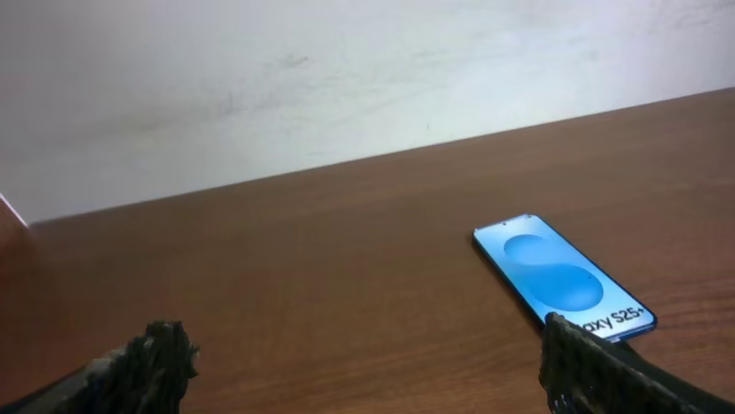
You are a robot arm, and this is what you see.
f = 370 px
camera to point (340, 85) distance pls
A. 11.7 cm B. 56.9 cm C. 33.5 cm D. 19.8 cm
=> B. 56.9 cm
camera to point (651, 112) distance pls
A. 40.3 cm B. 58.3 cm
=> B. 58.3 cm
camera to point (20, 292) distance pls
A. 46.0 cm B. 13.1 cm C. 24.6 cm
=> A. 46.0 cm
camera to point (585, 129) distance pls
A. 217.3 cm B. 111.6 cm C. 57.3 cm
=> C. 57.3 cm
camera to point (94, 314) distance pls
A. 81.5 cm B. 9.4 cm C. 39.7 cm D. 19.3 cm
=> C. 39.7 cm
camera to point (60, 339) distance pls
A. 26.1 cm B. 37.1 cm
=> B. 37.1 cm
